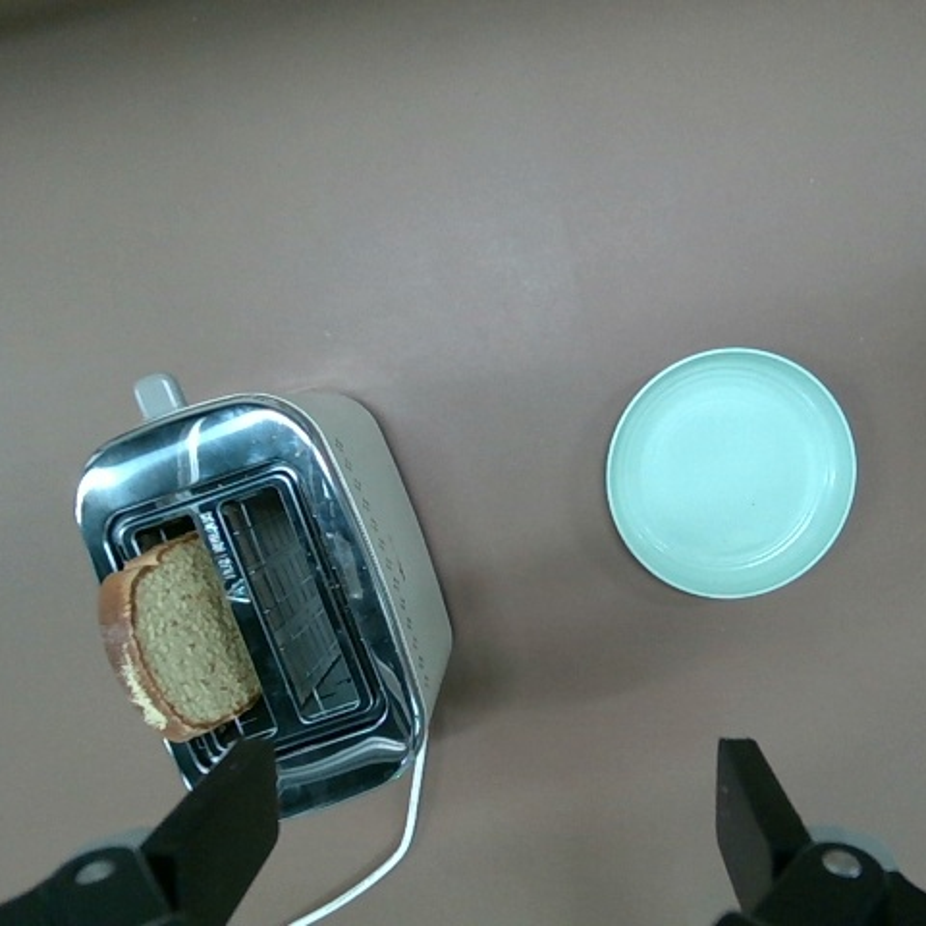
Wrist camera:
**Question:** Once the photo is flipped top to bottom, which side of the frame holds the toaster, left or right?
A: right
B: left
**Answer:** B

**Question:** If the camera swivels sideways, in which direction, left or right, is the toaster lost before it is ever centred?
A: right
B: left
**Answer:** A

